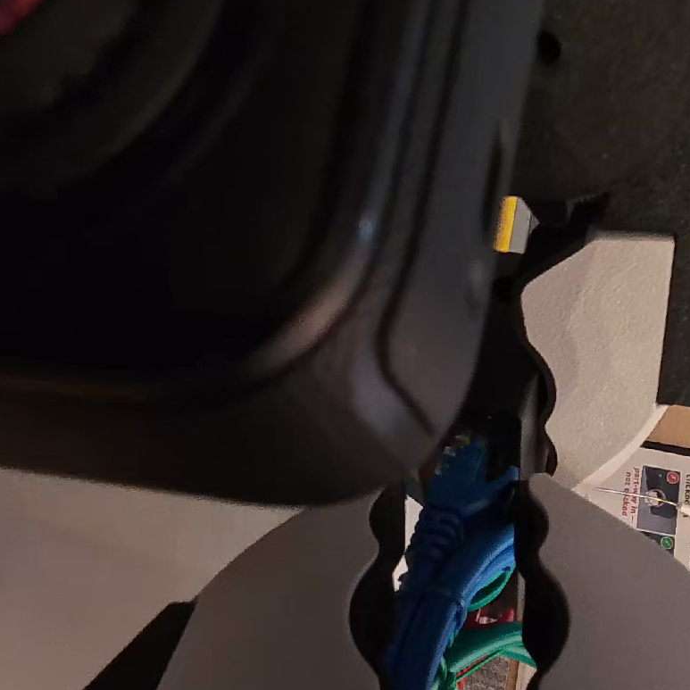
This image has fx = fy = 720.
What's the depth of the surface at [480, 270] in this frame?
4.5 cm.
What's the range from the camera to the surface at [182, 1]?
4.0 cm.
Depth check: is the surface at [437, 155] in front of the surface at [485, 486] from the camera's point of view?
Yes.
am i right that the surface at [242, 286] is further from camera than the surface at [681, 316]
No.
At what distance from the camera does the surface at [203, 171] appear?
3.7 cm.
